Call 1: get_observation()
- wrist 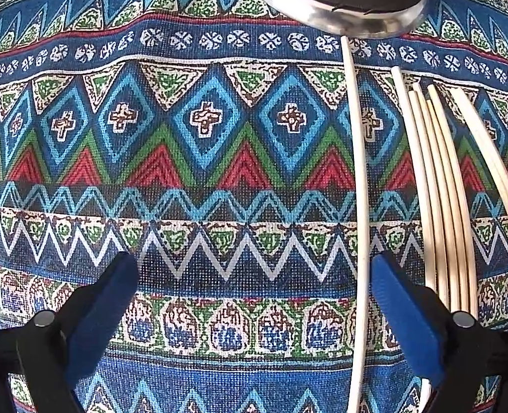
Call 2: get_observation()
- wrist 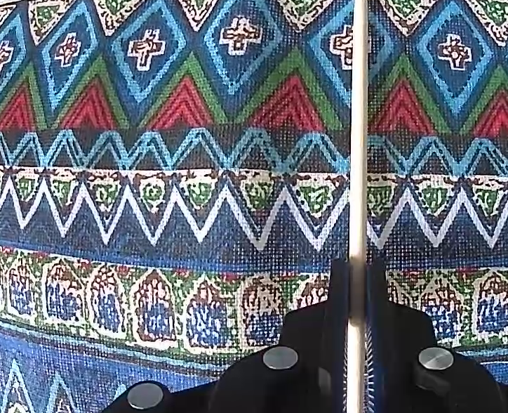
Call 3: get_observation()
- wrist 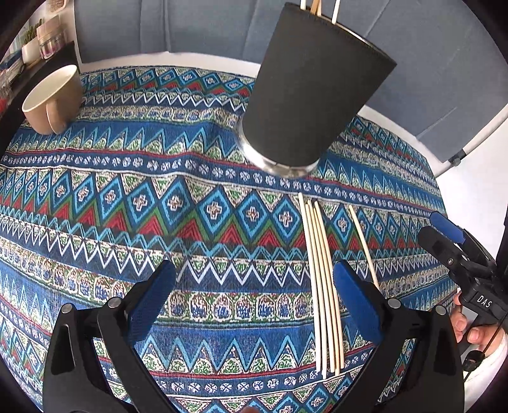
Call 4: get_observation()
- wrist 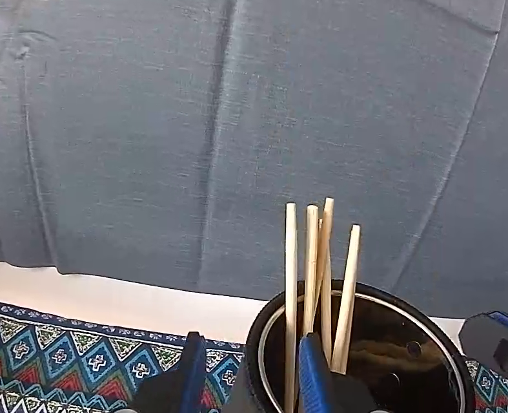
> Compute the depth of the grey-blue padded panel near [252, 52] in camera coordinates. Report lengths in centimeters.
approximately 26.5 cm
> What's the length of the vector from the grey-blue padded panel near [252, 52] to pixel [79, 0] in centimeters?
approximately 13.1 cm
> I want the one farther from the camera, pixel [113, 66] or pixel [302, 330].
pixel [113, 66]
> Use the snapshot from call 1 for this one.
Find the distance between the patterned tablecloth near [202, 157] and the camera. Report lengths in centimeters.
approximately 11.2 cm
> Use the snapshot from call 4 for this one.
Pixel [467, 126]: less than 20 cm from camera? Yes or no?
no
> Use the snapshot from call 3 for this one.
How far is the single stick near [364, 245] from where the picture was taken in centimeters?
approximately 20.6 cm
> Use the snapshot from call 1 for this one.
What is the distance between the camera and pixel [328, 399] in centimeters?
approximately 10.0 cm
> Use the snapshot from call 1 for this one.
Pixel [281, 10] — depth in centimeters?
approximately 12.0 cm
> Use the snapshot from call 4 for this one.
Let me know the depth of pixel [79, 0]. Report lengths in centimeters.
approximately 23.8 cm
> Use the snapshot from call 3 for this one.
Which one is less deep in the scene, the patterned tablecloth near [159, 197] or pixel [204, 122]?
the patterned tablecloth near [159, 197]
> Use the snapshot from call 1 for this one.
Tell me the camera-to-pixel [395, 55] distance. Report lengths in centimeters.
approximately 11.9 cm
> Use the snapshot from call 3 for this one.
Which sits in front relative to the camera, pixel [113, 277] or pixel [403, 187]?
pixel [113, 277]
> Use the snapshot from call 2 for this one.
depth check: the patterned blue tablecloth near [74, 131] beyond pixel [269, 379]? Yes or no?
yes
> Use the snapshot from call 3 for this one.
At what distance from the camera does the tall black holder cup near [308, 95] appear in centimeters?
approximately 12.7 cm
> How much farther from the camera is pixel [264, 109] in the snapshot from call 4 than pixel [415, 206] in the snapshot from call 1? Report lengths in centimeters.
17.7 cm
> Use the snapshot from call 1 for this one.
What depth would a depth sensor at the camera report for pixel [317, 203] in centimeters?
approximately 11.0 cm
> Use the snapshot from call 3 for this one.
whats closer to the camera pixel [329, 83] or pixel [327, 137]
pixel [329, 83]
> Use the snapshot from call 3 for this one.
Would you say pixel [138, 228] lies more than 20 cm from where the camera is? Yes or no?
no
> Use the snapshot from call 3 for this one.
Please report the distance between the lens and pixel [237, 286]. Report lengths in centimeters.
approximately 15.6 cm
